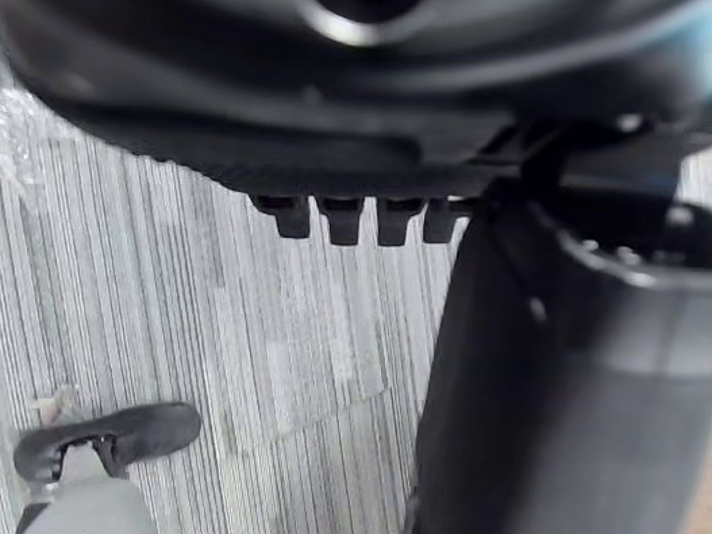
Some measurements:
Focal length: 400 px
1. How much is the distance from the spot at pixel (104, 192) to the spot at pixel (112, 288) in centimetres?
Roughly 12.5 centimetres.
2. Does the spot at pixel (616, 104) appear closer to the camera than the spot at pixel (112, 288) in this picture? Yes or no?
Yes.
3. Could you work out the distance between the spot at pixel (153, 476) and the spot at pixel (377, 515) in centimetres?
Roughly 44.3 centimetres.
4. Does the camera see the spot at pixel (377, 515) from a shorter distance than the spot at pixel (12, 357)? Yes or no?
No.
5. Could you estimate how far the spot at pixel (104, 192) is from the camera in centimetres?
Roughly 54.1 centimetres.
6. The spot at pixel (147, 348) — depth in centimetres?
Roughly 57.0 centimetres.
